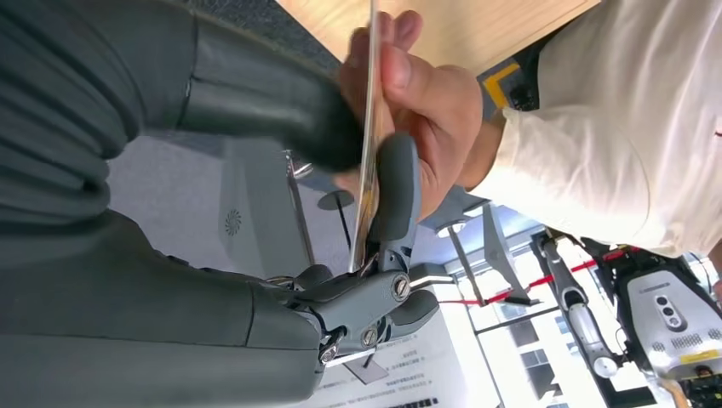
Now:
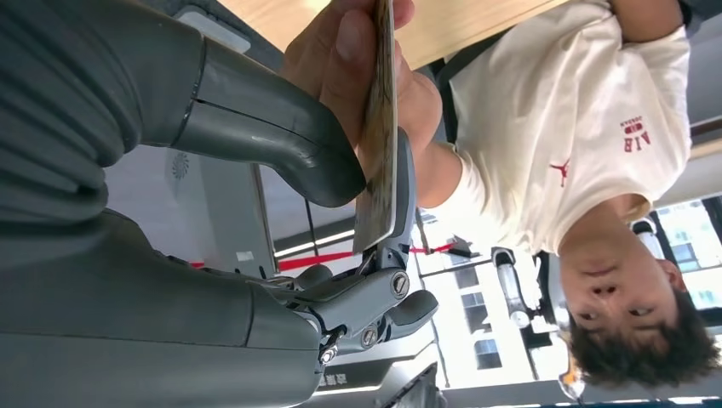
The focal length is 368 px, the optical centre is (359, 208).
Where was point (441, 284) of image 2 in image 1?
[497, 341]
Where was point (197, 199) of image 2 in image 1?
[249, 253]
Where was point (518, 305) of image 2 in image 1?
[601, 350]
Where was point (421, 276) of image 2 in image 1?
[476, 332]
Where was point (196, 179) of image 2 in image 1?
[247, 234]
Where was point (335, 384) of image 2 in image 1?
out of view
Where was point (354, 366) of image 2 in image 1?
out of view
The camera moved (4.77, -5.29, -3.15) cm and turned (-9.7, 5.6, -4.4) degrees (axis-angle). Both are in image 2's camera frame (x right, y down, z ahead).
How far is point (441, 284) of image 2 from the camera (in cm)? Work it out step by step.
Same point in image 1: (497, 341)
Lens distortion: small
With the camera's turn undone = (497, 341) rotated by (9.7, -5.6, 4.4) degrees = (445, 279)
Disparity in y = 279 - 284 = -5 px, too small to triangulate
Depth by eye: about 466.3 cm
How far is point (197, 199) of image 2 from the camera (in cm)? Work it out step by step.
Same point in image 1: (249, 253)
Lens distortion: small
With the camera's turn undone = (249, 253) rotated by (9.7, -5.6, 4.4) degrees = (208, 181)
Disparity in y = 181 - 199 = -18 px
Pixels from centre = 181 - 208 = -27 px
Depth = (focal length * move down - pixels from centre * move ahead) / disparity = (368 * (-5.29) - (-27) * (-3.15)) / (-18) = (-1946.72 - 85.05) / (-18) = -2031.77 / (-18) = 112.9 cm
